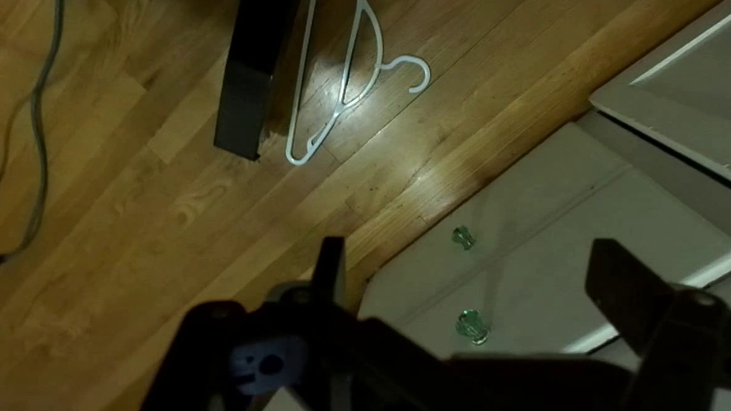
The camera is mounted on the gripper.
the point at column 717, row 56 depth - 54 centimetres
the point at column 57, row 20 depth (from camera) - 83 centimetres
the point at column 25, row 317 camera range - 114 centimetres
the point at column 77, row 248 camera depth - 103 centimetres
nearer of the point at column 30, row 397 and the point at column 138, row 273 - The point at column 138, row 273
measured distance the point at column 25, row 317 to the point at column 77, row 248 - 29 centimetres
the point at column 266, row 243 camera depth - 95 centimetres
